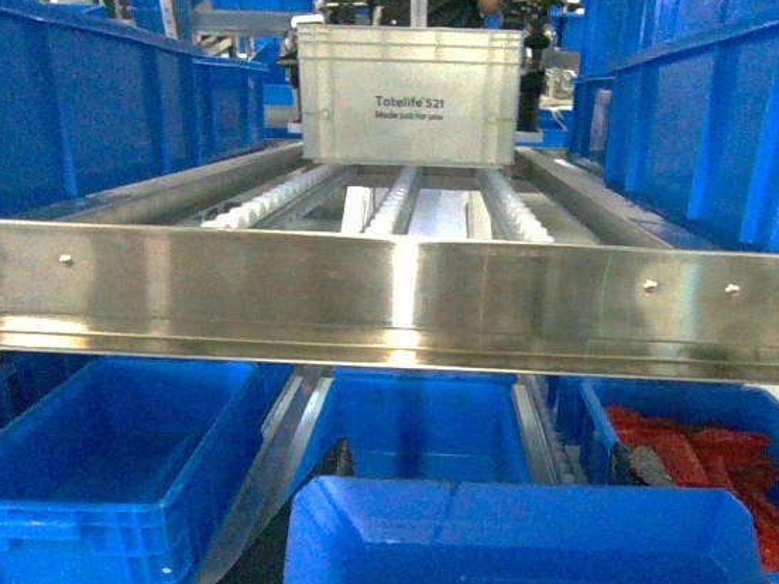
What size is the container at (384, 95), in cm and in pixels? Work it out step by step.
Real span ≈ 37.4 cm
Edge pixels: (300, 93), (516, 100)
Apparent span = √((516 - 300)² + (100 - 93)²) = 216 px
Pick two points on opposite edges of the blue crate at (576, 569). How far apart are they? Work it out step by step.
Real span ≈ 5.1 cm
Edge pixels: (285, 569), (758, 569)
Apparent span = 758 - 285 = 473 px
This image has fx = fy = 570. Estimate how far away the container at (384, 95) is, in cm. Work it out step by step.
Depth = focal length · real span / apparent span = 570 · 37.4 / 216 = 98.7 cm
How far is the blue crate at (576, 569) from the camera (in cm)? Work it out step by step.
Depth = focal length · real span / apparent span = 570 · 5.1 / 473 = 6.1 cm
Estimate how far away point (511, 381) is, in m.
1.041
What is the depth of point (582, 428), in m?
1.067
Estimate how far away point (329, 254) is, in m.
0.389
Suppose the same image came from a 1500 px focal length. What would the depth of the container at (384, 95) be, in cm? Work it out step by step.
Depth = focal length · real span / apparent span = 1500 · 37.4 / 216 = 259.7 cm
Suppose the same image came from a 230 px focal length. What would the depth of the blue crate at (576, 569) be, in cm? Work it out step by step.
Depth = focal length · real span / apparent span = 230 · 5.1 / 473 = 2.5 cm
